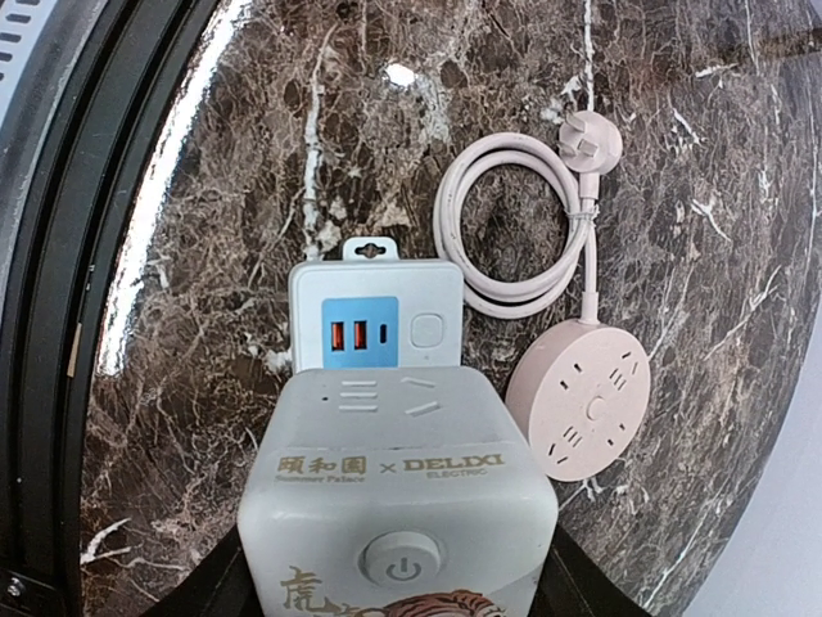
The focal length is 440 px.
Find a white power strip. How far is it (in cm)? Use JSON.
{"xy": [375, 309], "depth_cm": 19.1}
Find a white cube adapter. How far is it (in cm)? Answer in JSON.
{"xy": [398, 494], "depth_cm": 6.3}
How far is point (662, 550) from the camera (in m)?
0.360
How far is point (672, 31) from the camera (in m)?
0.256
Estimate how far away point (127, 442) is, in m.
0.194
